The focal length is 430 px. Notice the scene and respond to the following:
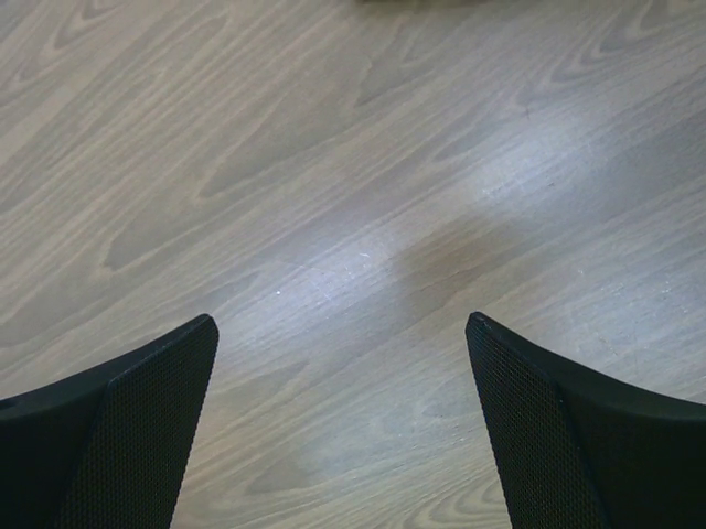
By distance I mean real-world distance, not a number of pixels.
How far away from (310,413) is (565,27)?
0.971 ft

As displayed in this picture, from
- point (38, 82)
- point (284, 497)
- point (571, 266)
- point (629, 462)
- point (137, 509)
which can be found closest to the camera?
point (629, 462)

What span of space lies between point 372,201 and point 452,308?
0.09m

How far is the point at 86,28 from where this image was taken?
333 mm

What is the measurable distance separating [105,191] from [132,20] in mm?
131

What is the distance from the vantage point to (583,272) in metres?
0.26

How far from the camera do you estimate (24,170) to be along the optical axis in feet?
1.19

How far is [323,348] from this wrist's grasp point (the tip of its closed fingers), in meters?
0.16

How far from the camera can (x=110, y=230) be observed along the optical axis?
346mm

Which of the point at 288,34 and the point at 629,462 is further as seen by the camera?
the point at 288,34

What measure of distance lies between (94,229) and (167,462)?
0.30 meters

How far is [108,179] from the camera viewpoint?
34.1cm

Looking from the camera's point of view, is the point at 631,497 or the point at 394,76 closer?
the point at 631,497

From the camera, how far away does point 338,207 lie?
11.50 inches

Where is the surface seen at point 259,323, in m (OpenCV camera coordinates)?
(-0.070, 0.041, 0.317)

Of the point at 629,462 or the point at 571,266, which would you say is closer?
the point at 629,462

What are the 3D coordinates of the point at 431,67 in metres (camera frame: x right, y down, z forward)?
(0.047, -0.123, 0.267)

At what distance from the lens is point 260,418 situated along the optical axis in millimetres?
325

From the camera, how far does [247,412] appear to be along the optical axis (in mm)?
327

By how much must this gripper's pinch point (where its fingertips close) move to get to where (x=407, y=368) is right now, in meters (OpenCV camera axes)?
(0.041, 0.049, 0.141)

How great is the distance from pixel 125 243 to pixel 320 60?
0.21 metres

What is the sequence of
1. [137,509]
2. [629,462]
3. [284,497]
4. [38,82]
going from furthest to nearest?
1. [38,82]
2. [284,497]
3. [137,509]
4. [629,462]

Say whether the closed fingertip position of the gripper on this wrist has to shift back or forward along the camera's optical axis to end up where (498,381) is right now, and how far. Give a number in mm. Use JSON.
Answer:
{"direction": "back", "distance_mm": 32}

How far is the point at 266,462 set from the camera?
0.33 metres

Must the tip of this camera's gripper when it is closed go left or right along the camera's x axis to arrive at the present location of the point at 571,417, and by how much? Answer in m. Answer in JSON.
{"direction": "right", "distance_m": 0.045}

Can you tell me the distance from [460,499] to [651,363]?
14.9 centimetres

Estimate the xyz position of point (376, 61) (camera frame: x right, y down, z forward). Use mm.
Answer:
(13, -132, 276)
